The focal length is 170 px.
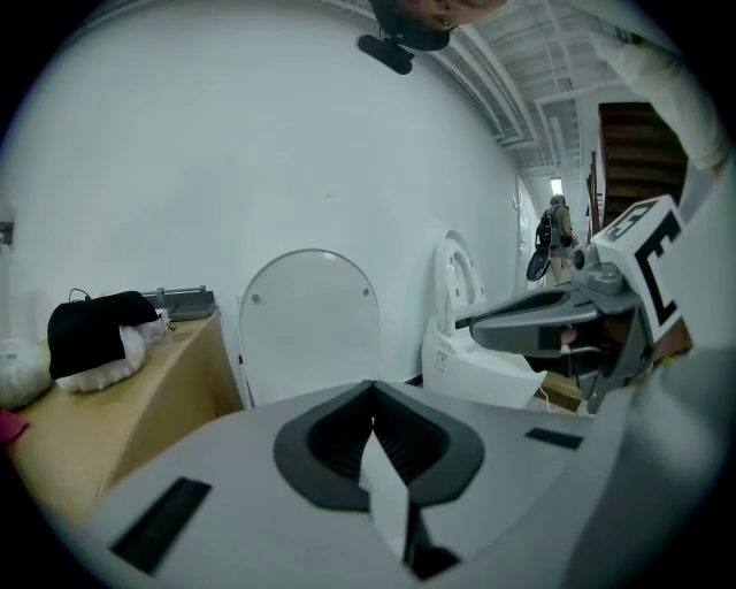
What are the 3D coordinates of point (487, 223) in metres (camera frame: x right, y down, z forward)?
(1.102, -0.651, 1.353)

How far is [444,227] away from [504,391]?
945mm

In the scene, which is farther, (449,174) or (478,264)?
(478,264)

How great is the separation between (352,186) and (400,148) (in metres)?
0.409

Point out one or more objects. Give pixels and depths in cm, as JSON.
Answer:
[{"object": "lid", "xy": [308, 323], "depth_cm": 40.2}]

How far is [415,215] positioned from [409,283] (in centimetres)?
36.5

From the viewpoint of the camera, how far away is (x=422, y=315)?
38.98 inches

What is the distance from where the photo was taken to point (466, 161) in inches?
43.03

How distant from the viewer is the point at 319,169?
57.1 cm

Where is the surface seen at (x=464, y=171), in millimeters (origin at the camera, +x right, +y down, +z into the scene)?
(747, -949, 1079)

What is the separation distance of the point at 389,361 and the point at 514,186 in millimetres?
3035

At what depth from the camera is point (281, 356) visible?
1.205 feet

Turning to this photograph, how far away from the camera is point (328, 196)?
60.9cm

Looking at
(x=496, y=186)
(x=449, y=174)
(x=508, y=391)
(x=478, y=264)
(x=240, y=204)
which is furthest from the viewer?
(x=496, y=186)

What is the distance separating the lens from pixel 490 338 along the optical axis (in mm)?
105

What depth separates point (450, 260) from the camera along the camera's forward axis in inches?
33.11

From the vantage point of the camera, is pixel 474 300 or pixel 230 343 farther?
pixel 474 300

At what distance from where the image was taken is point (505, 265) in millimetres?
1756
